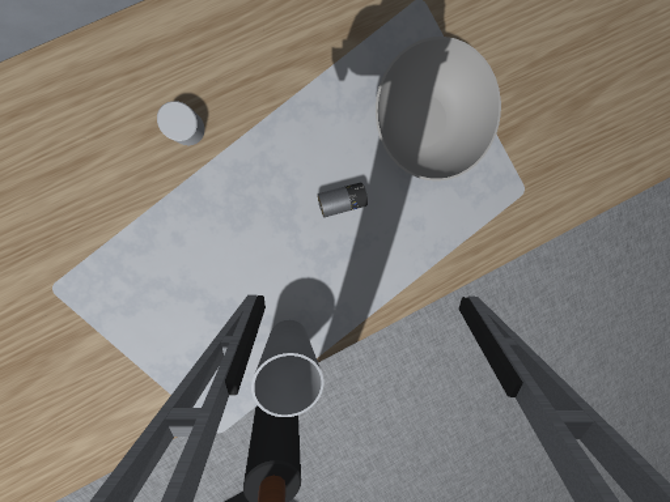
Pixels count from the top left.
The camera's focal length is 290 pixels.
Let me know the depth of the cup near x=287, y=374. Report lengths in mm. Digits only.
388
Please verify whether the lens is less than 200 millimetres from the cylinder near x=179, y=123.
No
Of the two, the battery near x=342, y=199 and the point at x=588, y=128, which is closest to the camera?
battery near x=342, y=199
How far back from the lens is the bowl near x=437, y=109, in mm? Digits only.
396
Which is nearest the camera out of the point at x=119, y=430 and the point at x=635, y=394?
point at x=119, y=430
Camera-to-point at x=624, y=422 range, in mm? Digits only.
1479
